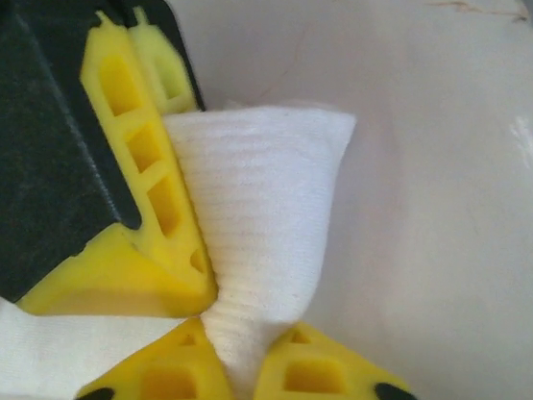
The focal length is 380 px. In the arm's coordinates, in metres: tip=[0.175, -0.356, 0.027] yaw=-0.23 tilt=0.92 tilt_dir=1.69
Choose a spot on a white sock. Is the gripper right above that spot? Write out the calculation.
White sock: pixel (262, 190)
Where the gripper would land: (264, 346)
Gap right in the picture ≈ 0.015 m
Gap up in the picture ≈ 0.030 m
Picture right, in the arm's axes = (cos(yaw), sin(yaw)) = (cos(-0.23), sin(-0.23)) = (0.974, -0.228)
Picture up, in the arm's axes = (-sin(yaw), cos(yaw)) = (0.228, 0.974)
Move = gap right * picture right + gap up * picture up = 0.015 * (0.974, -0.228) + 0.030 * (0.228, 0.974) = (0.021, 0.026) m
Goal = tip + move = (0.175, -0.356) + (0.021, 0.026) = (0.196, -0.330) m
Distance to move = sqrt(0.021^2 + 0.026^2) = 0.033 m
Lined up (within 0.02 m)? 0.033 >= 0.02, so no
